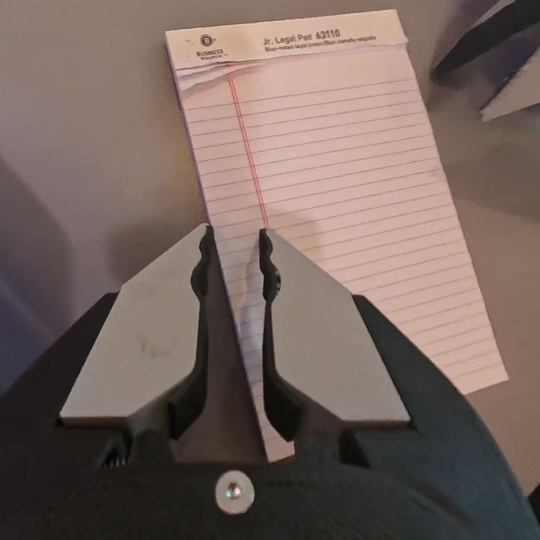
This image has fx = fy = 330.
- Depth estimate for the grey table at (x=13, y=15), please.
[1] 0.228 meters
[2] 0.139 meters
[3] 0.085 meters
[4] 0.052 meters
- 2
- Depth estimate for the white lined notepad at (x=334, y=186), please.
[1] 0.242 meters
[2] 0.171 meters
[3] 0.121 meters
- 2
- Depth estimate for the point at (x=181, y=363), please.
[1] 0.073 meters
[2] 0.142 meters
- 1
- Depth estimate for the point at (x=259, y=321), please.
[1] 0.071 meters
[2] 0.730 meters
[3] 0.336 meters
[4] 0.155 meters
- 4
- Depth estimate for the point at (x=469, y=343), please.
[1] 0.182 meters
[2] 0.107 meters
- 1
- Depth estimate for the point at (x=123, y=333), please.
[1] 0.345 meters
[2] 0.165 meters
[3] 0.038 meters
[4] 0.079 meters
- 4
